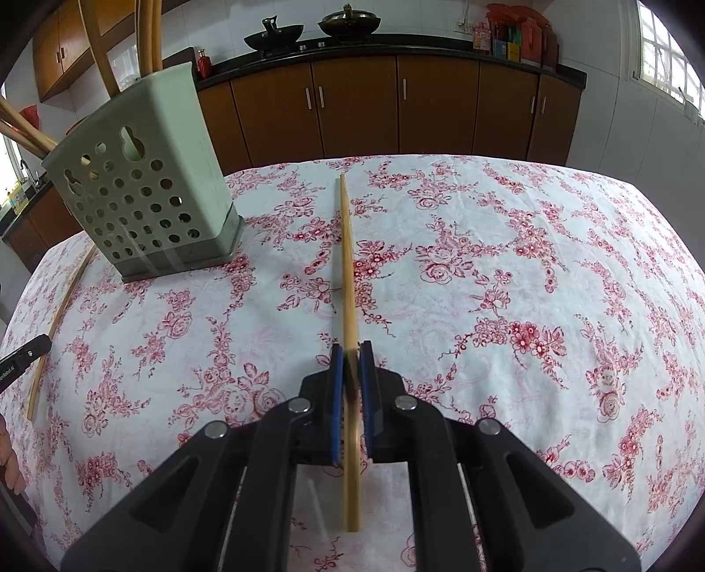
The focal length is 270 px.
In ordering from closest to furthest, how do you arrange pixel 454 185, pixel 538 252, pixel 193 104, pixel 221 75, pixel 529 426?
pixel 529 426 < pixel 193 104 < pixel 538 252 < pixel 454 185 < pixel 221 75

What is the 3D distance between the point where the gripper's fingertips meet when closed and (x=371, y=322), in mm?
24

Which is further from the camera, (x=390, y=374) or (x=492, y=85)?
(x=492, y=85)

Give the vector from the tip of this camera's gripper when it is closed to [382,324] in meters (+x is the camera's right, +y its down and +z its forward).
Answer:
(0.015, -0.017, 0.011)

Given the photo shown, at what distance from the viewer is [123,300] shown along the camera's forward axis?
0.169 m

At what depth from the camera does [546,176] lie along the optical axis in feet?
0.822

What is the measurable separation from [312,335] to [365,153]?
4.270 ft

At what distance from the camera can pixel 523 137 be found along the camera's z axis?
1114 mm

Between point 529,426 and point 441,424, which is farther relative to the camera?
point 529,426

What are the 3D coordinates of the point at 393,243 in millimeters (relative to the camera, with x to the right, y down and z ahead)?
(28, -29, 181)

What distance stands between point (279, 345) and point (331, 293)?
4.3 centimetres

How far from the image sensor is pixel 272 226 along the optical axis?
20.5 cm

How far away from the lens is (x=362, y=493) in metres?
0.087

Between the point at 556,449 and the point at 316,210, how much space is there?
230 millimetres

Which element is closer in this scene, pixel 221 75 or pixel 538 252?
pixel 538 252

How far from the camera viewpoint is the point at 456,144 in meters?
1.196

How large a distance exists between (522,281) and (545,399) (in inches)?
3.11

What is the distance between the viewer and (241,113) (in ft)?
3.268

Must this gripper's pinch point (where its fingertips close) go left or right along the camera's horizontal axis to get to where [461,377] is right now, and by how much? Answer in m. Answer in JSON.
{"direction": "right", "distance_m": 0.052}

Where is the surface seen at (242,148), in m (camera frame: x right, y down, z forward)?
(-0.542, -0.685, 1.138)

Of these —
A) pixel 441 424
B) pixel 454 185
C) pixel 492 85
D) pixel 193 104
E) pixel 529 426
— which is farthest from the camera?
pixel 492 85

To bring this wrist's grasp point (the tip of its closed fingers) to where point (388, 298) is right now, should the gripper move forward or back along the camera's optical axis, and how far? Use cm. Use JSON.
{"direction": "forward", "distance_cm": 2.2}

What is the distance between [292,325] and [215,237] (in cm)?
8.6

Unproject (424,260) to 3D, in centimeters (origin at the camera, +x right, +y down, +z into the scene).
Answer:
(4.7, -1.7, 16.8)

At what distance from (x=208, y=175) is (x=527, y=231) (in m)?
0.241

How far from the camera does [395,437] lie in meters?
0.070

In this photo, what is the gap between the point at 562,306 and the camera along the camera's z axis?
0.135 m
